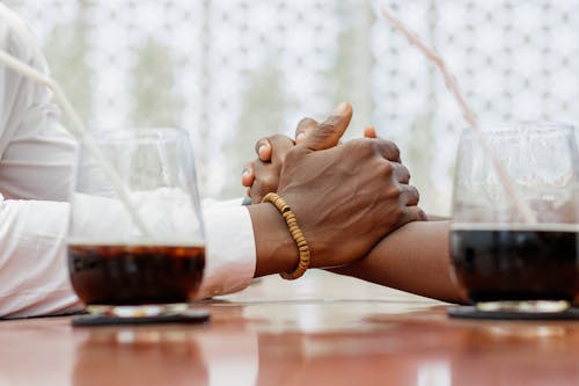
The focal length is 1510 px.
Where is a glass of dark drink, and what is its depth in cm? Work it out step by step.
Location: (137, 224)
Endpoints: (132, 317), (137, 129)
Size in the image = sqrt((137 - 132)^2 + (317 - 129)^2) = 188 px
Physical size: about 11.8 cm
Distance from the camera = focal length * physical size / size in the image = 1510 * 11.8 / 188 = 94.8 cm
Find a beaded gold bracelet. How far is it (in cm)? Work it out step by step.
Location: (293, 233)
Endpoints: (273, 193), (302, 274)
Size in the image = sqrt((302 - 273)^2 + (274 - 193)^2) = 86 px
Physical size: about 7.4 cm
Distance from the camera = focal length * physical size / size in the image = 1510 * 7.4 / 86 = 129.9 cm
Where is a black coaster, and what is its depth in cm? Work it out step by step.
Location: (141, 319)
Endpoints: (72, 321), (210, 315)
Size in the image = sqrt((210 - 72)^2 + (321 - 315)^2) = 138 px
Physical size: about 8.7 cm
Distance from the camera = focal length * physical size / size in the image = 1510 * 8.7 / 138 = 95.2 cm
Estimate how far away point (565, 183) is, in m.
0.984
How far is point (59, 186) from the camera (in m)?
1.754
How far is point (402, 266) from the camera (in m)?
1.326
